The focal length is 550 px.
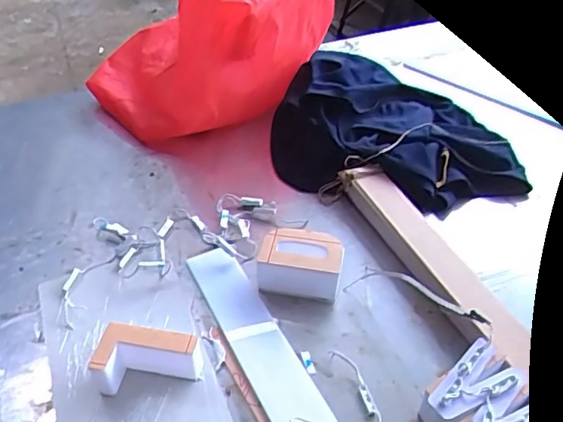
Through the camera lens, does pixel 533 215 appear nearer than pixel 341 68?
Yes

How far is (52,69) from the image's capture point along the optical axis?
8.361 ft

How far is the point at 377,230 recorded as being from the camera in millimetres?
618

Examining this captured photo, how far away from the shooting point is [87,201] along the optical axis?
674 mm

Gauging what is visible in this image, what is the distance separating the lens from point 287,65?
0.822m

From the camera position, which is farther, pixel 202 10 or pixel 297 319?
pixel 202 10

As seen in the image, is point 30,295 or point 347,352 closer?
point 347,352

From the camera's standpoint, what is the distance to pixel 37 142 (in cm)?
77.6

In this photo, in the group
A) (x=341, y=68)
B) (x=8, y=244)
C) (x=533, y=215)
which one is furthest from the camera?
(x=341, y=68)

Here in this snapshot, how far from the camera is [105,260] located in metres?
0.606

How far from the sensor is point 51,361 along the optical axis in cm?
51.3

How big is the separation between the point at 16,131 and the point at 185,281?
400 millimetres

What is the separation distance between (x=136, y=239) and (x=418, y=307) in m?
0.311

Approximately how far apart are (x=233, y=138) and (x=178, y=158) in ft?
0.258

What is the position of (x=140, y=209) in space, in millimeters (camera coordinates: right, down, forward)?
(-170, -1, 668)

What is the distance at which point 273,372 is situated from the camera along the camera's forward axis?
0.499 metres

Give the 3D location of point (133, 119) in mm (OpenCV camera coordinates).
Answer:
(-209, -129, 781)

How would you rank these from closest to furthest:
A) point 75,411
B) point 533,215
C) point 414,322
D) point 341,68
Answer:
1. point 75,411
2. point 414,322
3. point 533,215
4. point 341,68

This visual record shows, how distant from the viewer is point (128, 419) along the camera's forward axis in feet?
1.542

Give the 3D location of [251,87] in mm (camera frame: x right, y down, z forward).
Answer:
(-43, -175, 783)

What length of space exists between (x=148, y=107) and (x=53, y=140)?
0.492 ft

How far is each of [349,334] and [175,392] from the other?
17.1cm

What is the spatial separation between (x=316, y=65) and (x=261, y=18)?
0.553 ft
